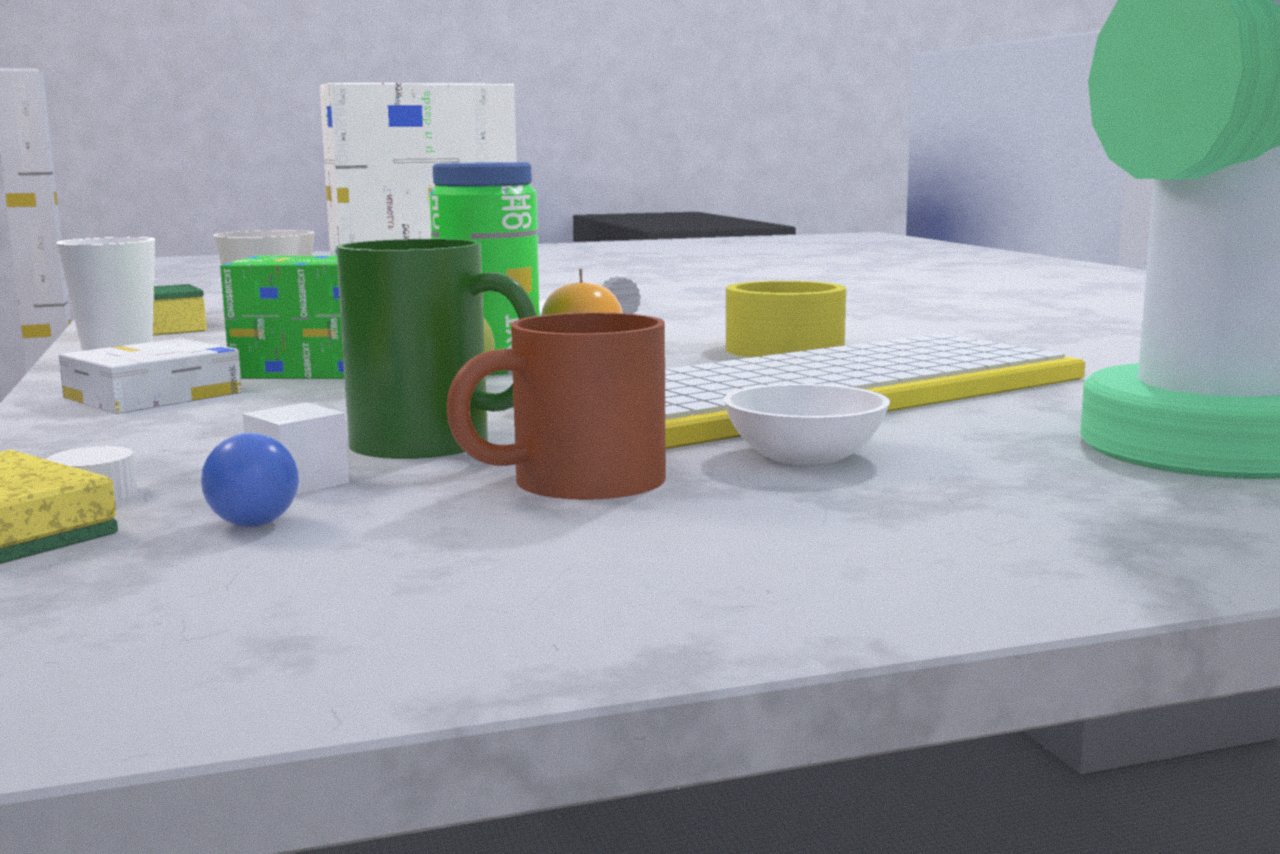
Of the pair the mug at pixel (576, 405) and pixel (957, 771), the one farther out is pixel (957, 771).
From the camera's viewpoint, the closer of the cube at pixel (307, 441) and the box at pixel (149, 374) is the cube.
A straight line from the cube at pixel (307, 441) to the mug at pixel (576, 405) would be 0.13 m long.
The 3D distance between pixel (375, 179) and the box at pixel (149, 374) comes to 0.41 m.
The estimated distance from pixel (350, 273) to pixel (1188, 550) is 0.41 m.
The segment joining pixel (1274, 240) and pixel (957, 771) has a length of 1.80 m.
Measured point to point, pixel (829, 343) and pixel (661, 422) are 0.37 m apart.
